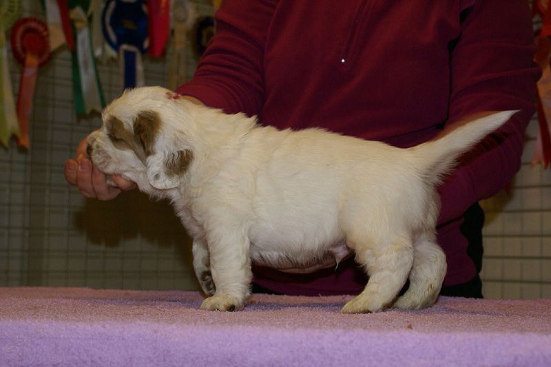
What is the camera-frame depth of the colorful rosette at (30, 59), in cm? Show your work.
Opposite edges: (19, 19), (29, 147)
Actual span across the view ~ 30.3 cm
Apparent span = sqrt((29 - 19)**2 + (147 - 19)**2) = 128 px
Focal length ~ 920 px
Distance from the camera = focal length * actual span / apparent span = 920 * 30.3 / 128 = 217.8 cm
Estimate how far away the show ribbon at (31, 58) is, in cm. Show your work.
Opposite edges: (19, 19), (28, 148)
Actual span across the view ~ 30.5 cm
Apparent span = sqrt((28 - 19)**2 + (148 - 19)**2) = 129 px
Distance from the camera = focal length * actual span / apparent span = 920 * 30.5 / 129 = 217.5 cm
